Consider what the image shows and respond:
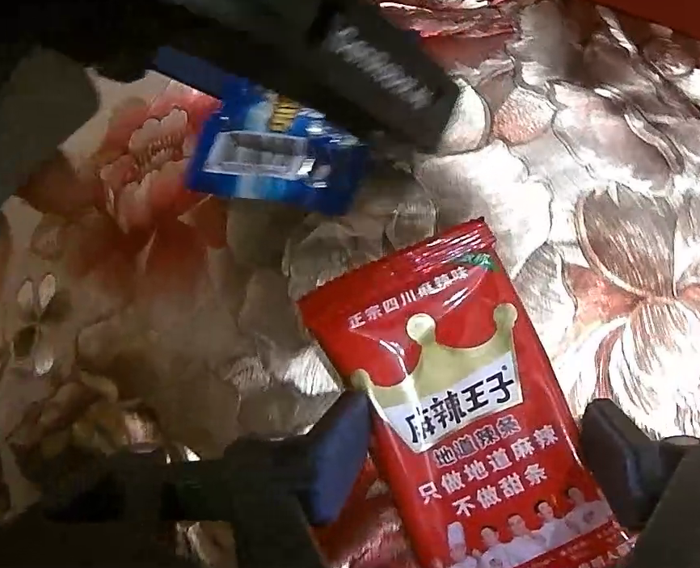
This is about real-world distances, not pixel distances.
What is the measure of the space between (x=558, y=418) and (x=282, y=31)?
106 millimetres

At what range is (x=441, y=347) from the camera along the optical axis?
14.8 centimetres

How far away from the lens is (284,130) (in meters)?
0.207

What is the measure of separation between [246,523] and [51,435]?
7.26 inches

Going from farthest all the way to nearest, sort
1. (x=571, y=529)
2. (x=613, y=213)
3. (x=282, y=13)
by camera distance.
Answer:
(x=613, y=213) → (x=571, y=529) → (x=282, y=13)

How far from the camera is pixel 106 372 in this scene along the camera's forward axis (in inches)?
8.58

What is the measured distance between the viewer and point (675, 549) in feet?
0.189

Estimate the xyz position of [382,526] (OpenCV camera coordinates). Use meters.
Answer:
(0.007, 0.072, 0.168)

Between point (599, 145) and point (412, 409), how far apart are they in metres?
0.115

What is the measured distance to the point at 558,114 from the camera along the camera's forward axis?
19.9 centimetres

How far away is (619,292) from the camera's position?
0.171 metres

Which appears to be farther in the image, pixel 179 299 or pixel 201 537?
pixel 179 299

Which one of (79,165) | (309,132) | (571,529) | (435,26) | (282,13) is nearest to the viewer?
(282,13)

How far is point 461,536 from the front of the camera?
5.25 inches

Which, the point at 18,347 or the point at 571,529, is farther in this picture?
the point at 18,347

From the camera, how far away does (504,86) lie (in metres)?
0.209

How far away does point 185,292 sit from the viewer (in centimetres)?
21.8

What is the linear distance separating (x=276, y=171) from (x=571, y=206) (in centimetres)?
10.1

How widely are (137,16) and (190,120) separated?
0.541ft

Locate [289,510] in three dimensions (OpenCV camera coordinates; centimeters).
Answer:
(-0.9, 3.0, 7.6)

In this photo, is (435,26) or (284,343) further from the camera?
(435,26)

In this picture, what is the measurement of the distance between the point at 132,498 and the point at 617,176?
17.4 centimetres

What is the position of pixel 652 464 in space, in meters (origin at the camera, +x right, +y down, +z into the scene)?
(0.049, 0.031, 0.088)
